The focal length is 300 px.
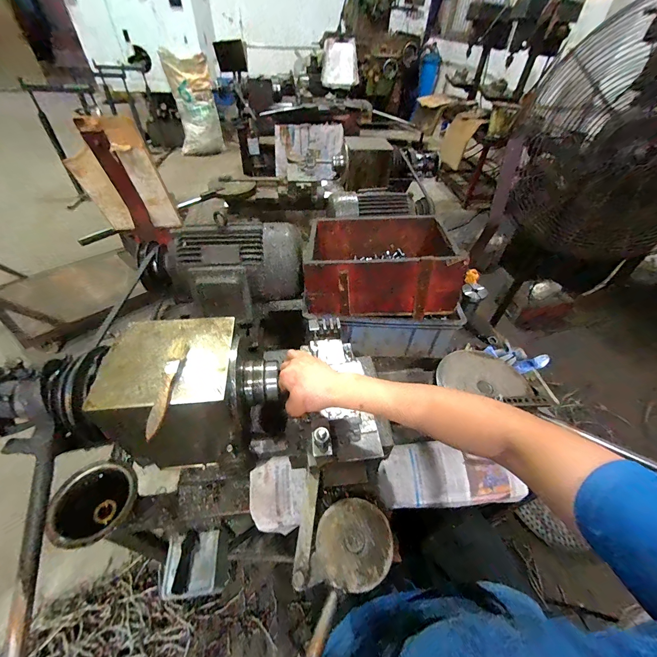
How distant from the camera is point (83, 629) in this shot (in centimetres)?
86.9

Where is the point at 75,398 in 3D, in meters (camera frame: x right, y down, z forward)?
(-0.351, 0.096, 0.422)

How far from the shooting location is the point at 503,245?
2495 mm

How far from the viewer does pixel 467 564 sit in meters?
0.550

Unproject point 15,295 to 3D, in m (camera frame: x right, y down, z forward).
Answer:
(-1.866, -0.196, 1.814)

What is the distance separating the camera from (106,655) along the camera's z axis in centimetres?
85.3

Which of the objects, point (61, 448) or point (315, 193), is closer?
point (61, 448)

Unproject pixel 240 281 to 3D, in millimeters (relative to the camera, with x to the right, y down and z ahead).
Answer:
(-189, -100, 653)

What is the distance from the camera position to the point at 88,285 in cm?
199.2

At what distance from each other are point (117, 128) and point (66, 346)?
4.771 ft

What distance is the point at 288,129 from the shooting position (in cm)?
248.3

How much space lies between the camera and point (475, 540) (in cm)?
57.6

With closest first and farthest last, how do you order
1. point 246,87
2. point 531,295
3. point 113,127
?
point 113,127, point 531,295, point 246,87

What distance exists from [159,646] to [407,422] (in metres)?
1.167

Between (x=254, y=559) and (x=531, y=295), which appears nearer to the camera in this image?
(x=254, y=559)

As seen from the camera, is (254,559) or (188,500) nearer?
(188,500)

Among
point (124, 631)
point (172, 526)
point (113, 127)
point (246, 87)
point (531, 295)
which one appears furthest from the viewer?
point (246, 87)

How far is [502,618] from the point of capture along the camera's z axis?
17.68 inches

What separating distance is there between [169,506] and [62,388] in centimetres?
30.7

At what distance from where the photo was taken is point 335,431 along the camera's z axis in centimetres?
46.9

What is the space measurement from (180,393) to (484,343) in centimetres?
79.4

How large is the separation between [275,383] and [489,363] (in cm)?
45.6

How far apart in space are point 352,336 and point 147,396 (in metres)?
0.499
